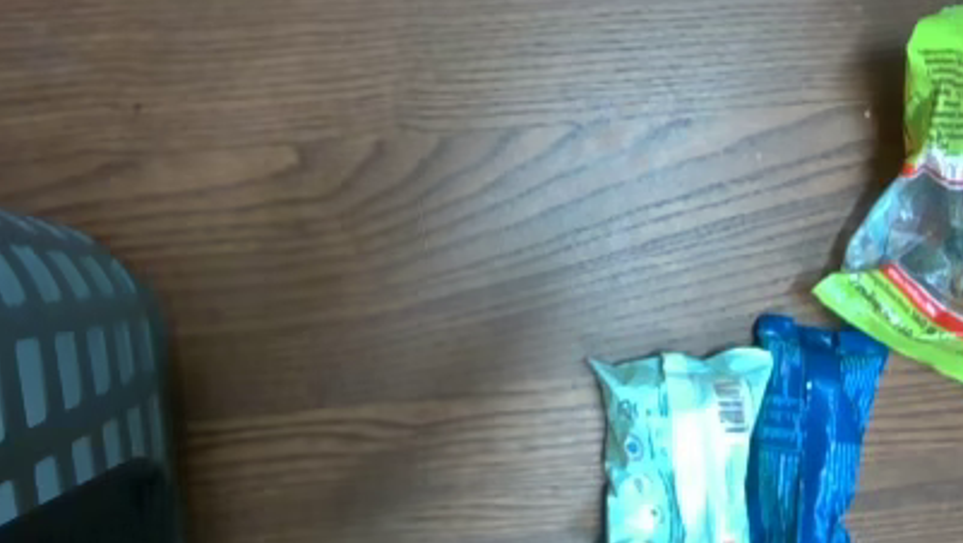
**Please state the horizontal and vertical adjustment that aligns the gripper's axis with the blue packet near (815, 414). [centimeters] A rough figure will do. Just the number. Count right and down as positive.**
[+11, +16]

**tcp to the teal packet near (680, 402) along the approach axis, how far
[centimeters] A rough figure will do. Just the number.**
21

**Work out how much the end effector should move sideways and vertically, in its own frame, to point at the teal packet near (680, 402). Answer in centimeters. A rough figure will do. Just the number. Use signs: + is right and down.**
[+5, +15]

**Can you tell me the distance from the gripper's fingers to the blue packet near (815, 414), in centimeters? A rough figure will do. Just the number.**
29

